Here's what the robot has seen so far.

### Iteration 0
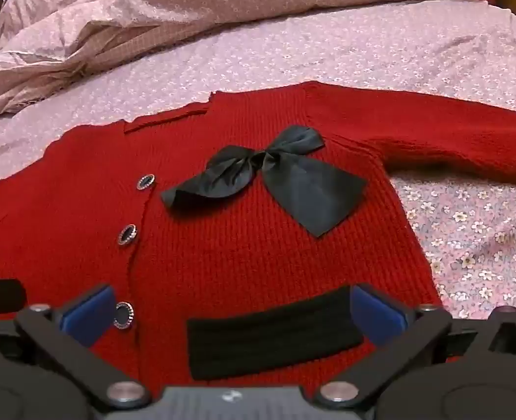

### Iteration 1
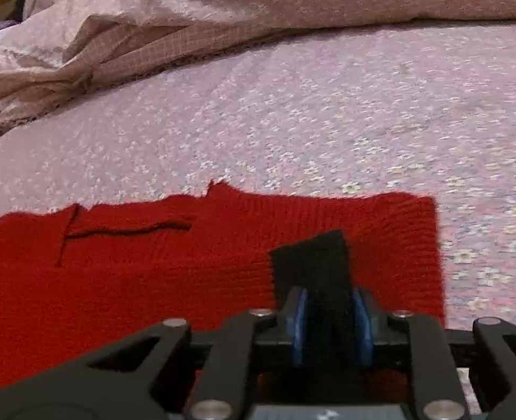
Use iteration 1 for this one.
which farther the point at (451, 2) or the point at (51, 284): the point at (451, 2)
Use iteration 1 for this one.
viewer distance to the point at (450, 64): 38 centimeters
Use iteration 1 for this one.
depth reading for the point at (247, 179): 30 centimeters
